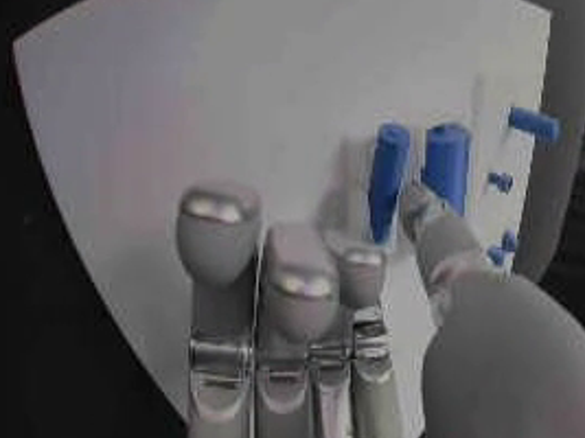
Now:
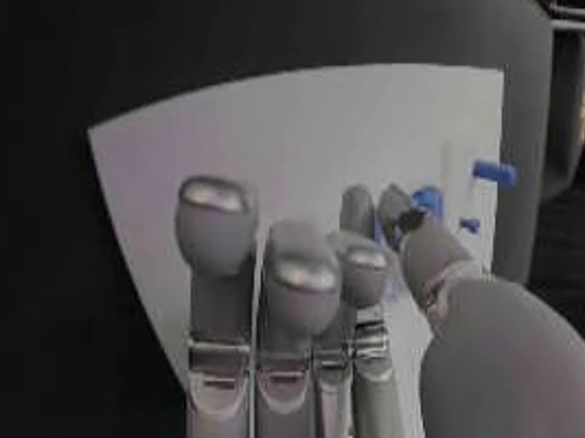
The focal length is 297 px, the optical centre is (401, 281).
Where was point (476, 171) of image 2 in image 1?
[512, 119]
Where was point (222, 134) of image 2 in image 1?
[180, 37]
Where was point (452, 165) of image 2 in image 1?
[485, 106]
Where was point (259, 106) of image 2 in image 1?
[231, 2]
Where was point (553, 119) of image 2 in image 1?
out of view
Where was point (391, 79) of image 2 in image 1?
out of view
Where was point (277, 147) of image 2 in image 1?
[253, 54]
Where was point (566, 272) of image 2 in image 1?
out of view
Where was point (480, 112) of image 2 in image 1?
[523, 54]
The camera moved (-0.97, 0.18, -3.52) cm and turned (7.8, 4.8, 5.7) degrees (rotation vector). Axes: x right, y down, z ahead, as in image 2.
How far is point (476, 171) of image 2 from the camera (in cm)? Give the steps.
Match in image 1: (512, 119)
Lens distortion: too large to triangulate
Estimated depth ≈ 29.2 cm
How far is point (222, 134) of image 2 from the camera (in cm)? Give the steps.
Match in image 1: (180, 37)
Lens distortion: too large to triangulate
Estimated depth ≈ 10.5 cm
